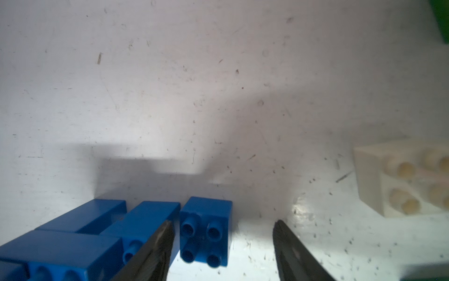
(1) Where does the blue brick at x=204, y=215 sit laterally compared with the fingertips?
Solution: Left by 12 millimetres
